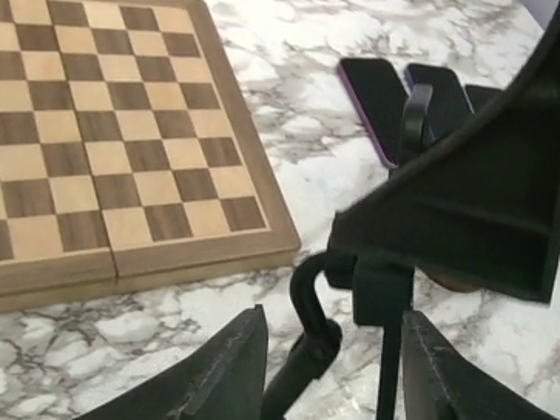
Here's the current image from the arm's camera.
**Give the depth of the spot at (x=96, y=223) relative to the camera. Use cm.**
44.1 cm

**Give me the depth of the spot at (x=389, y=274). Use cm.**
21.8 cm

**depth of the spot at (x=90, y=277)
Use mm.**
416 mm

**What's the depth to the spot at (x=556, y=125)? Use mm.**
177 mm

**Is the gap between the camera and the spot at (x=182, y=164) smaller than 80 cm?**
yes

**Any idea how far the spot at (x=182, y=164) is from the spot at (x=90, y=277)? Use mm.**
122 mm

